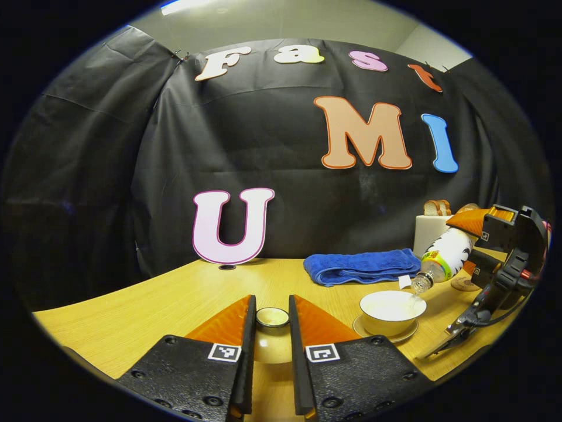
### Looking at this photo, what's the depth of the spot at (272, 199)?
68.3 cm

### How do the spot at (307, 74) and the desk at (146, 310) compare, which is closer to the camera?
the desk at (146, 310)

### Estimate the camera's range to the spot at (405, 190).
64.2 cm

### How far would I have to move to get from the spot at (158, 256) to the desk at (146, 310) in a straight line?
66.1 cm

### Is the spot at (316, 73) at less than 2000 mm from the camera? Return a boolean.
true

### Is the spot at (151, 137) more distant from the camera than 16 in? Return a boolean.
true

